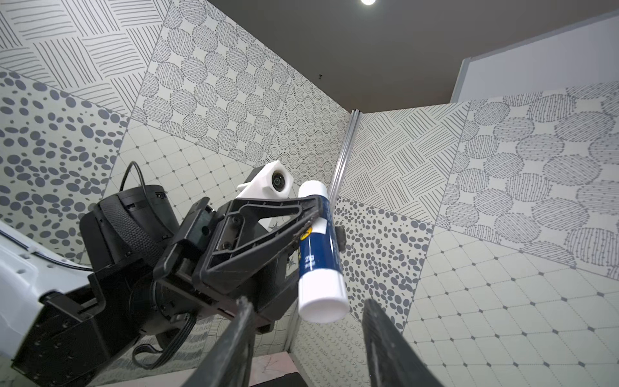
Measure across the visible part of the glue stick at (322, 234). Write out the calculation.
True span ≈ 8.7 cm
Edge pixels: (322, 183), (324, 323)
Span in the image = sqrt((324 - 322)^2 + (323 - 183)^2) = 140 px
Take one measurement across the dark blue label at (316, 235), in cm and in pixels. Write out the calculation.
True span ≈ 2.0 cm
Edge pixels: (301, 237), (335, 234)
Span in the image = sqrt((335 - 301)^2 + (237 - 234)^2) = 34 px
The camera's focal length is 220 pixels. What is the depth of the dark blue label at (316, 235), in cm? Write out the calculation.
Distance from the camera = focal length * true span / span in the image = 220 * 2.0 / 34 = 12.9 cm
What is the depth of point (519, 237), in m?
0.448
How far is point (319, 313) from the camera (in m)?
0.104
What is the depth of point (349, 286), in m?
0.748
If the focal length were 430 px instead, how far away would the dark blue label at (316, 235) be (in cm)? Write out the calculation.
Distance from the camera = focal length * true span / span in the image = 430 * 2.0 / 34 = 25.3 cm
